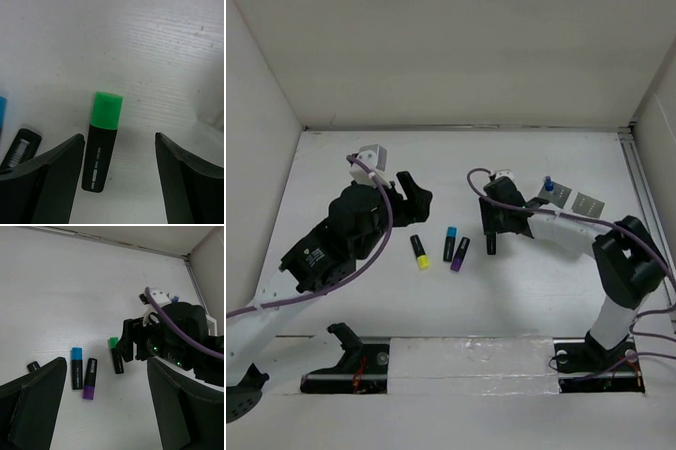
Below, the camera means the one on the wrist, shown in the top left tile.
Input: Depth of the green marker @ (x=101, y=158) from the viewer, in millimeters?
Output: 182 mm
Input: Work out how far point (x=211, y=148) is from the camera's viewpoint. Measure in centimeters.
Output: 18.6 cm
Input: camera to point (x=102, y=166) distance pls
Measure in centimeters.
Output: 18.4 cm
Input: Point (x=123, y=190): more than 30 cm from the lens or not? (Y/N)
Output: N
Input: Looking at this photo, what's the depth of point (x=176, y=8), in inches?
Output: 6.5 in
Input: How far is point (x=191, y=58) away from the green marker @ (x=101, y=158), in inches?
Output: 5.1 in
